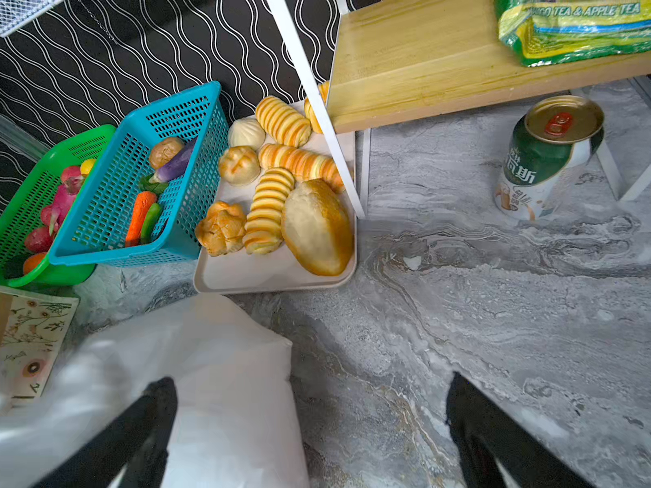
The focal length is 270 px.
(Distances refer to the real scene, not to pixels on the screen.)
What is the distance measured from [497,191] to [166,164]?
0.60m

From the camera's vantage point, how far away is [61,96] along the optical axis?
56.1cm

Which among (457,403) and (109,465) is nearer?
(109,465)

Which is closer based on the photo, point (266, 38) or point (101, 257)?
point (101, 257)

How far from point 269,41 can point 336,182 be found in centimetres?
27.6

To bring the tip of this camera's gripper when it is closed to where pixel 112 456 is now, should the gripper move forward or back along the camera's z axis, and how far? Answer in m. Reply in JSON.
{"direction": "back", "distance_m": 0.032}

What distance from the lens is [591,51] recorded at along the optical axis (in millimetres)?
202

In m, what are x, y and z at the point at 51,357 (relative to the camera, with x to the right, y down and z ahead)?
(-0.487, 0.189, 0.464)

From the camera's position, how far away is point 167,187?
0.58 meters

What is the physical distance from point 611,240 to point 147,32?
2.367ft

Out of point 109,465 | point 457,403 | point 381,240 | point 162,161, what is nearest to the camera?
point 109,465

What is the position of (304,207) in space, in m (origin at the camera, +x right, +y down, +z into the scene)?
(-0.029, -0.046, 0.361)

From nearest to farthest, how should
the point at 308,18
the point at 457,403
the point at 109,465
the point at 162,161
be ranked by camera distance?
the point at 109,465 → the point at 457,403 → the point at 308,18 → the point at 162,161

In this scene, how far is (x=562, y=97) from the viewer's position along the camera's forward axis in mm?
257

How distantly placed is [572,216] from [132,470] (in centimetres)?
42.0

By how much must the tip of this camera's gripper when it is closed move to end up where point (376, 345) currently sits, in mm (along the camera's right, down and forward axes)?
(64, 62, 227)

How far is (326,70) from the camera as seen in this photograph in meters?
0.50

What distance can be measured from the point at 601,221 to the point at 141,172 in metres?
0.77

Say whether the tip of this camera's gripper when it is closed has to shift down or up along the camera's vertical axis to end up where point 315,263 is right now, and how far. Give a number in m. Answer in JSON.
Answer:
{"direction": "up", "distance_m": 0.025}

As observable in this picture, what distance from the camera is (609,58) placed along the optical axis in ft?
0.66

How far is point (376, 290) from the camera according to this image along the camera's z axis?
0.35 meters

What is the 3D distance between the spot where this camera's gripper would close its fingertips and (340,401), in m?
0.24

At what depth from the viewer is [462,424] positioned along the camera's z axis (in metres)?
0.09

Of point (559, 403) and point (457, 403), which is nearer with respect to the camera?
point (457, 403)

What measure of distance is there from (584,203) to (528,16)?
0.695 ft

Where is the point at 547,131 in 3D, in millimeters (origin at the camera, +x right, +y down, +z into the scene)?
(194, -93, 248)

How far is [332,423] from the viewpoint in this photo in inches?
11.87
